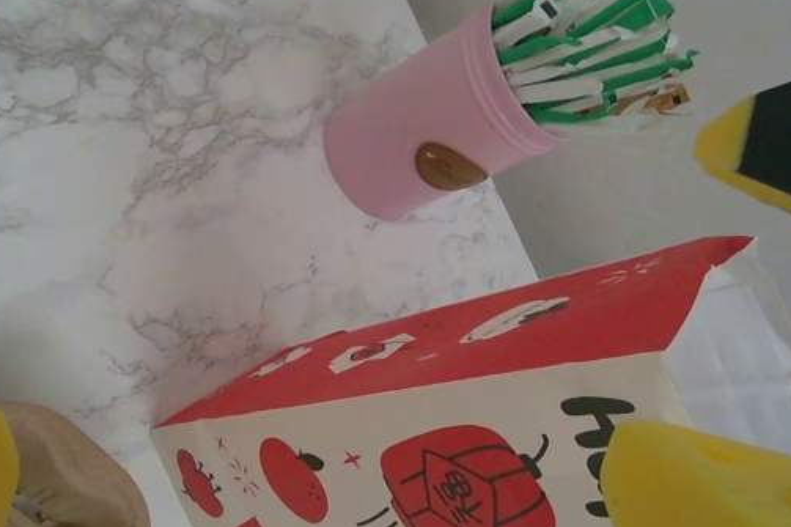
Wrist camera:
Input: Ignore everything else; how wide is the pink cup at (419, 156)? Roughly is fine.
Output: 4 inches.
